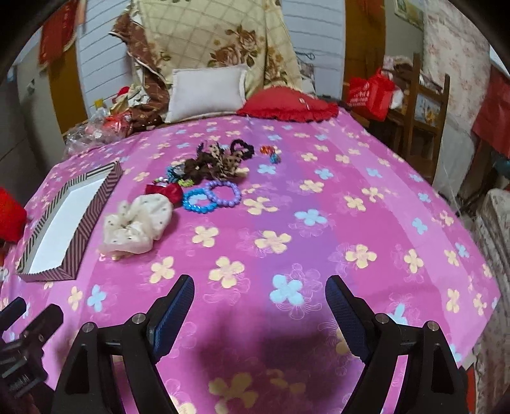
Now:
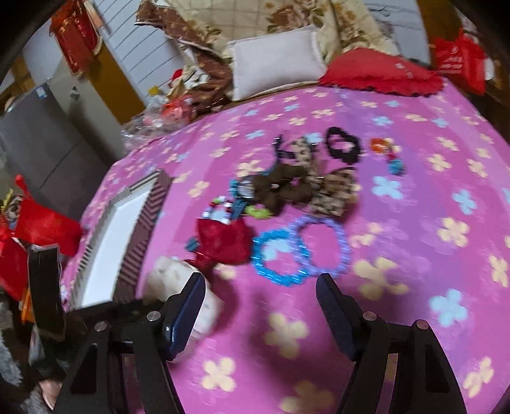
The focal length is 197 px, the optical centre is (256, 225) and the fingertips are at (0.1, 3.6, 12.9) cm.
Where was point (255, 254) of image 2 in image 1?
[185, 201]
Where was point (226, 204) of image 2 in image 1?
[164, 179]
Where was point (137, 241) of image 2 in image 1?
[93, 211]
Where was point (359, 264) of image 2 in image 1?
[245, 200]
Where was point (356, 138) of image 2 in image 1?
[252, 146]
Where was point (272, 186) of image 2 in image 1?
[196, 167]
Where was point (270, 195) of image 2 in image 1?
[194, 170]
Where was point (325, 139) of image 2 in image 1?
[230, 147]
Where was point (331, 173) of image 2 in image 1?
[230, 156]
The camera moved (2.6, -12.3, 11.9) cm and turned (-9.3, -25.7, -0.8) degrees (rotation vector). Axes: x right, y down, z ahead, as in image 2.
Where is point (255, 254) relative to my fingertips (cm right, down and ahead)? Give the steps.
In image 1: (185, 201)
Lens distortion: small
Without the rotation = (185, 201) rotated by (9.3, 25.7, 0.8) degrees = (276, 169)
Shift in y = 169 − 254 = -85 px
Pixels from centre = 169 − 225 = -56 px
Depth = (focal length × move down − pixels from centre × move ahead) ÷ shift = (197 × (-12.3) − (-56) × 11.9) ÷ (-85) = (-2423.1 − (-666.4)) ÷ (-85) = -1756.7 ÷ (-85) = 20.7 cm
Right of the camera = (x − centre x) × depth ÷ focal length = (255 − 256) × 20.7 ÷ 197 = -0.1 cm
Down from the camera = (y − centre y) × depth ÷ focal length = (254 − 225) × 20.7 ÷ 197 = 3.0 cm
From the fingertips = (right, down, depth) − fingertips = (-0.1, 3.0, 20.7) − (0.1, 3.6, 12.9) = (-0.2, -0.6, 7.8) cm
Between the fingers? no
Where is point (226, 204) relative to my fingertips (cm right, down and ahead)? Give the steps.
In image 1: (164, 179)
Lens distortion: too large to triangulate
Estimated depth ≈ 25.4 cm
Right of the camera = (x − centre x) × depth ÷ focal length = (226 − 256) × 25.4 ÷ 197 = -3.9 cm
Down from the camera = (y − centre y) × depth ÷ focal length = (204 − 225) × 25.4 ÷ 197 = -2.7 cm
From the fingertips = (right, down, depth) − fingertips = (-3.9, -2.7, 25.4) − (0.1, 3.6, 12.9) = (-4.0, -6.3, 12.5) cm
Between the fingers? no
